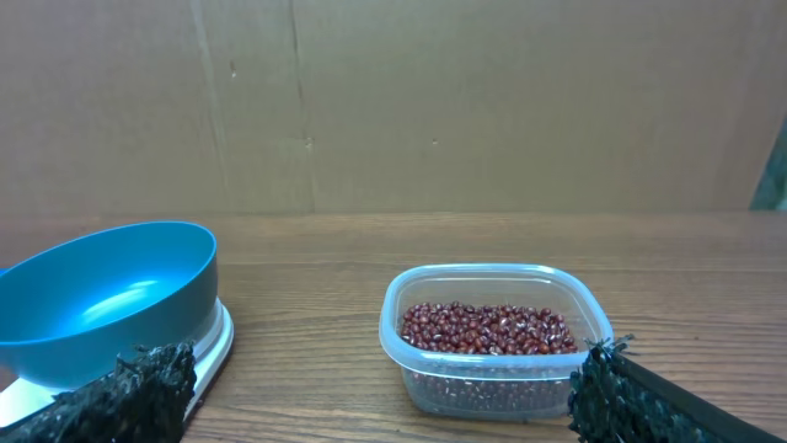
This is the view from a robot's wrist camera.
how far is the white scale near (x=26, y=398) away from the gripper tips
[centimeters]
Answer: 36.1 cm.
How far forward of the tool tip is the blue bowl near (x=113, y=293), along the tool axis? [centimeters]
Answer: 23.7 cm.
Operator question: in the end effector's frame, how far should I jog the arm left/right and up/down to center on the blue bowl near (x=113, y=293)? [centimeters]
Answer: 26.2 cm left, 14.7 cm down.
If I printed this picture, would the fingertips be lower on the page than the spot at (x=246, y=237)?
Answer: Yes.
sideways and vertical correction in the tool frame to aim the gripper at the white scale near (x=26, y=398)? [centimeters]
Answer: 27.9 cm left, 17.8 cm down.
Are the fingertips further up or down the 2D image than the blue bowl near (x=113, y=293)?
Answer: Down.
